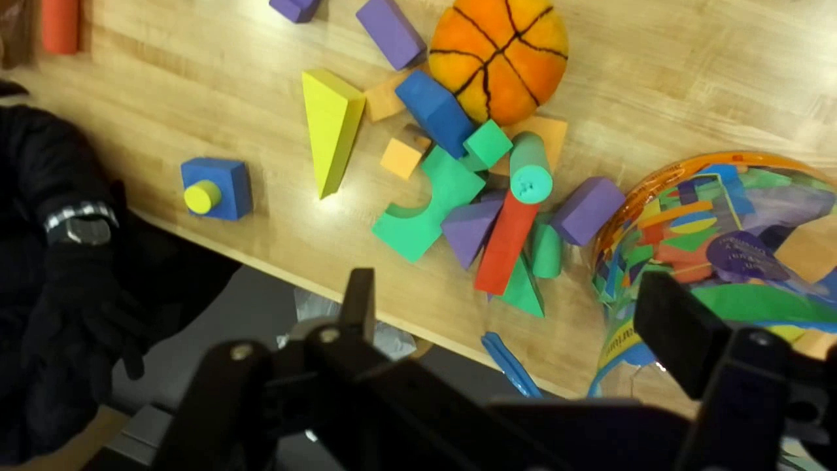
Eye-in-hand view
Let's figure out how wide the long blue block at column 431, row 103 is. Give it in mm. I'd say 45 mm.
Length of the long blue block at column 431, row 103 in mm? 87 mm.
